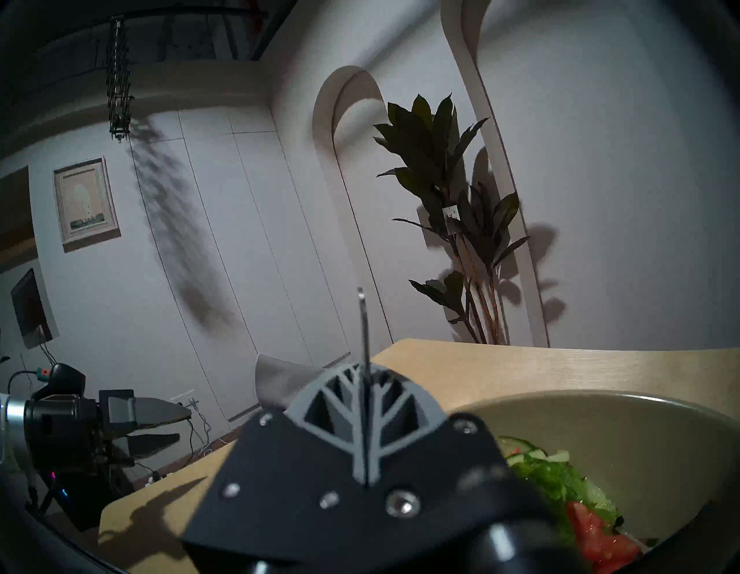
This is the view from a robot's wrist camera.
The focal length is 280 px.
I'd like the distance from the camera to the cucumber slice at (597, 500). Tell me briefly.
Maybe 0.155 m.
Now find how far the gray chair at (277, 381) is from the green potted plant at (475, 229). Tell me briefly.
Just about 1.783 m.
